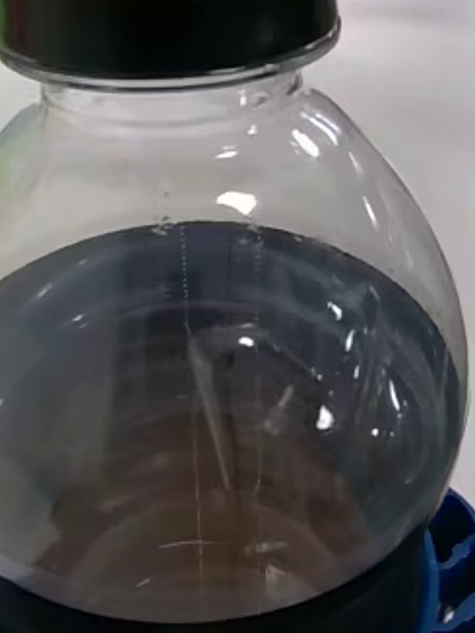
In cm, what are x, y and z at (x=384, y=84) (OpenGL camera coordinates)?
(9.4, 14.9, -48.0)

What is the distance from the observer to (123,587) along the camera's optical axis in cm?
9.6

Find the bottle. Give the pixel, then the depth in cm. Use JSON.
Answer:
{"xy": [187, 369], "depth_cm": 9.0}

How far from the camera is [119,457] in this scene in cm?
9.3

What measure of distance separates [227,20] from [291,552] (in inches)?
2.50

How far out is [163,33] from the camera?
0.08 metres

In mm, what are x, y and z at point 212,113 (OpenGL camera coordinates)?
(-3, 24, -87)

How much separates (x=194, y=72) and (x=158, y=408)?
1.53 inches

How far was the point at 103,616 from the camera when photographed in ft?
0.32

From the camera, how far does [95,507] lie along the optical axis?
95 mm

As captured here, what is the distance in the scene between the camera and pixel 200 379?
91 millimetres

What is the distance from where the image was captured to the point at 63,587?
0.10 m

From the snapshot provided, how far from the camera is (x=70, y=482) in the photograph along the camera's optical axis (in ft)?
0.31
